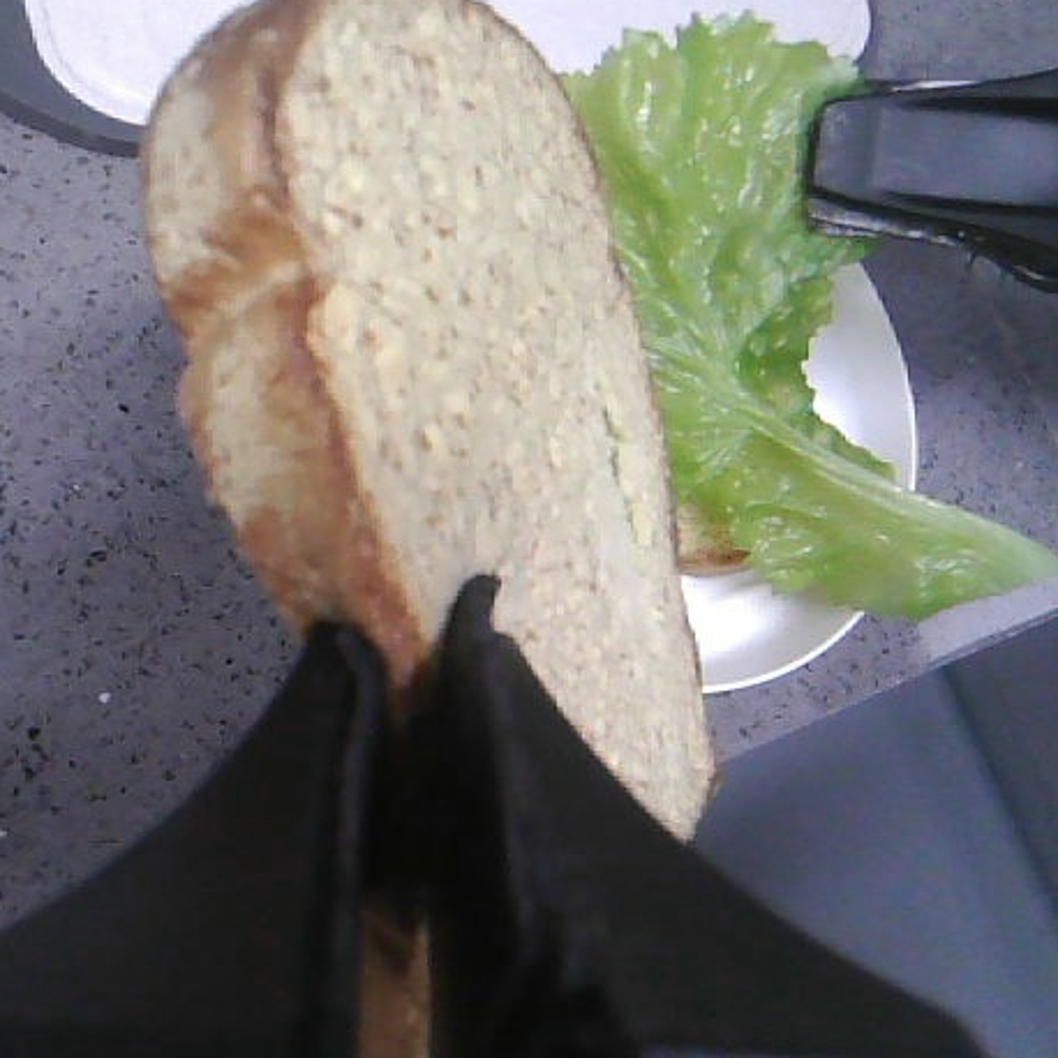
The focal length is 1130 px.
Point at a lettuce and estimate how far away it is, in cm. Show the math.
Position in the image: (701, 121)
Edges: (665, 40), (906, 615)
Apparent size = √((906 - 665)² + (615 - 40)²) = 623 px
True size ≈ 16.0 cm
Distance from the camera = focal length × true size / apparent size = 1130 × 16.0 / 623 = 29.0 cm
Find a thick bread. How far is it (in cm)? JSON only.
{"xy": [416, 410], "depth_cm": 12.3}
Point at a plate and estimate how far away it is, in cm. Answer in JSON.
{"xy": [756, 631], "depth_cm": 31.0}
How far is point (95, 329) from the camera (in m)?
0.286
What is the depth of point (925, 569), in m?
0.293
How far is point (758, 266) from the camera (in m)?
0.282
